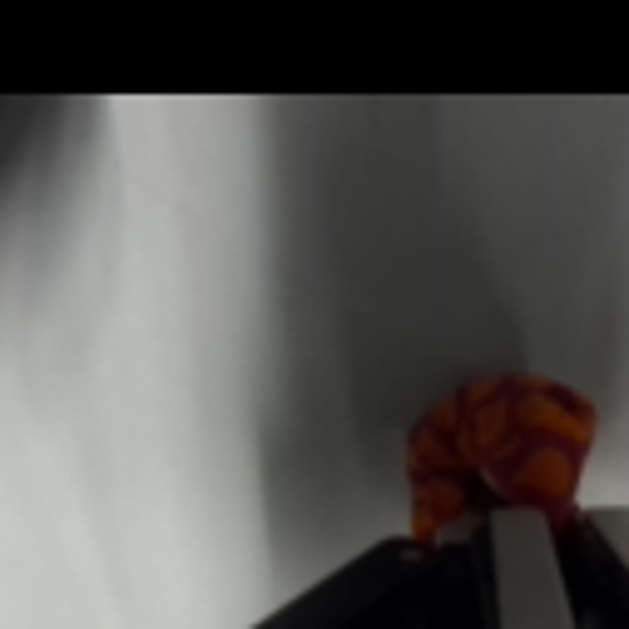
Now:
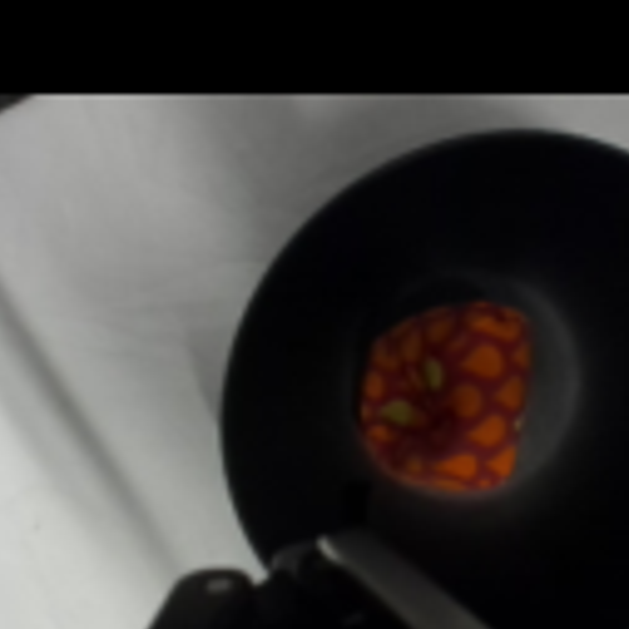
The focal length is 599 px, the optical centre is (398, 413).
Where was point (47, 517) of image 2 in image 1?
out of view
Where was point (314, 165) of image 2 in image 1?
out of view
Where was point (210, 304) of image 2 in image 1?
out of view
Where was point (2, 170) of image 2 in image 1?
out of view
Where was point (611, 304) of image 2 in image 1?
out of view
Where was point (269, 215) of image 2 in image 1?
out of view
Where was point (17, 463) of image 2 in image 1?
out of view
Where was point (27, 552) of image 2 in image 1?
out of view
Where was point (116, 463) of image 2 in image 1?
out of view
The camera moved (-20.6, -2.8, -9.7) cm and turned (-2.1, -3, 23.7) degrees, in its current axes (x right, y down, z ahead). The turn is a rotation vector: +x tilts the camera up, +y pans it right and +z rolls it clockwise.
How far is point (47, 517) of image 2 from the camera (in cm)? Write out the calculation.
Same point in image 1: out of view, so can't triangulate
Depth by eye ≈ 24.2 cm
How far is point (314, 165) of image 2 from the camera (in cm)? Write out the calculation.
Same point in image 1: out of view, so can't triangulate
Depth by eye ≈ 22.1 cm
